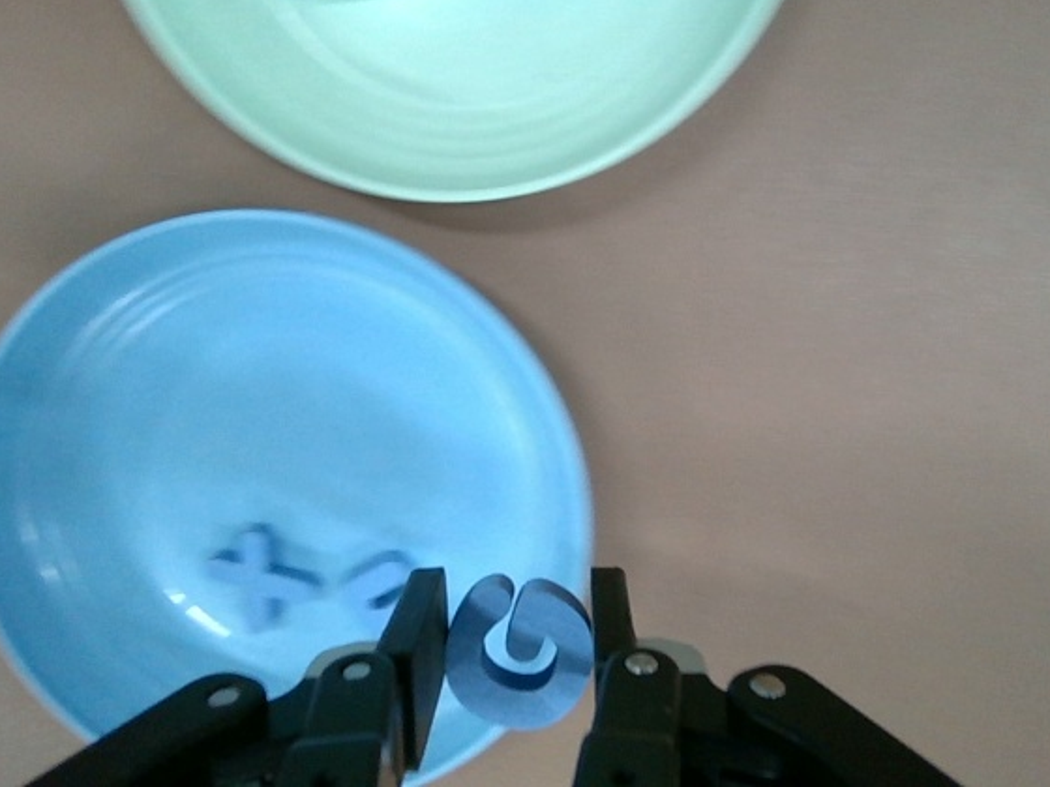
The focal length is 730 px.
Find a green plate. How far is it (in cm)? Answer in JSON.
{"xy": [525, 75], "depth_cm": 22.7}
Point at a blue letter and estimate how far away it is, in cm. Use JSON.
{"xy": [518, 647], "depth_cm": 13.7}
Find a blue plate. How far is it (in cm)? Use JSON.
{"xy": [150, 375], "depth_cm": 24.1}
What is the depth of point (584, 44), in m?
0.225
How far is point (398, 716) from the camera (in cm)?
11.7
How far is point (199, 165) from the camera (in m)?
0.236
